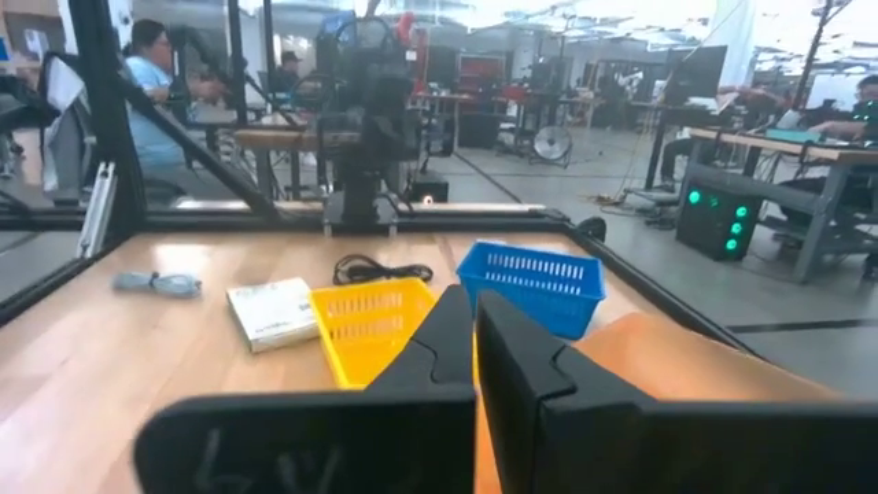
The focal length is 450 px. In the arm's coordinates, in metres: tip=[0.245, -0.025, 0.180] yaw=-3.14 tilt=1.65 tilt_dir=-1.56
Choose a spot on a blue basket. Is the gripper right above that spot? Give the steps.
Blue basket: pixel (553, 303)
Spot straight below the gripper: below the image
Gap right in the image ≈ 0.112 m
Gap up in the image ≈ 0.321 m
Image right, in the arm's axes = (cos(yaw), sin(yaw)) = (cos(-3.14), sin(-3.14)) = (-1.000, -0.002)
Image up, in the arm's axes = (-sin(yaw), cos(yaw)) = (0.002, -1.000)
Move = gap right · image right + gap up · image up = 0.112 · (-1.000, -0.002) + 0.321 · (0.002, -1.000) = (-0.111, -0.321) m
Goal = tip + move = (0.245, -0.025) + (-0.111, -0.321) = (0.134, -0.346) m
Length of the move = √((-0.111)² + (-0.321)²) = 0.340 m
Lined up (within 0.02 m)? 0.340 ≥ 0.02, so no
